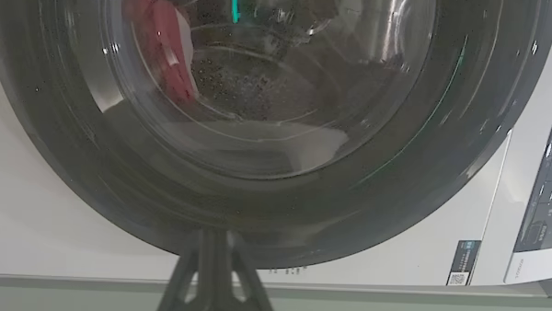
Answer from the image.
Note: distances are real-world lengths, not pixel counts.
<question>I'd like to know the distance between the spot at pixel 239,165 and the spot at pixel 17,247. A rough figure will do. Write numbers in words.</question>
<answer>thirteen inches</answer>
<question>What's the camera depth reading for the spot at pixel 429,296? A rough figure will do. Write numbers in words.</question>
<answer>twenty-four inches</answer>
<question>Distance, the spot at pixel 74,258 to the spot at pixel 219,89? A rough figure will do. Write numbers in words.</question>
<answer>eleven inches</answer>
